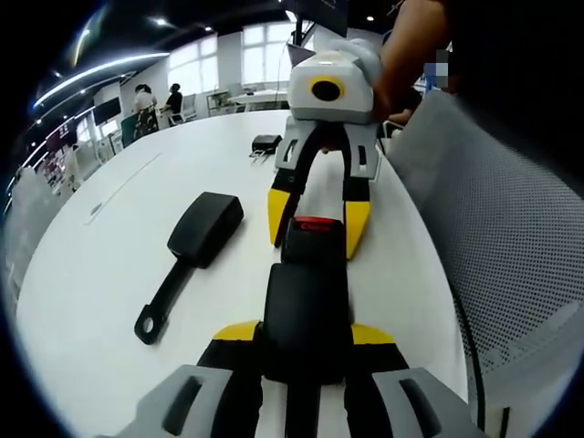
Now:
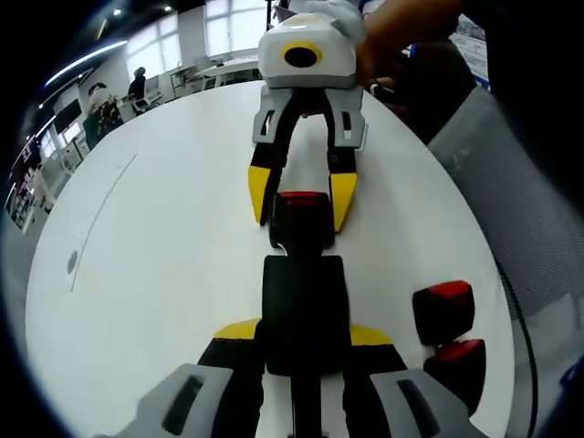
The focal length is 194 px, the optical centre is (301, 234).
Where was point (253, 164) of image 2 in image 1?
moved
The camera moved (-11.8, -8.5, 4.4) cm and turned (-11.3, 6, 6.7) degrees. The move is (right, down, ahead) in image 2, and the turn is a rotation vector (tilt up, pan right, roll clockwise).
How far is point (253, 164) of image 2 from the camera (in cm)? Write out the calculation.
In image 1: it moved, so can't triangulate
Depth ≈ 15.4 cm
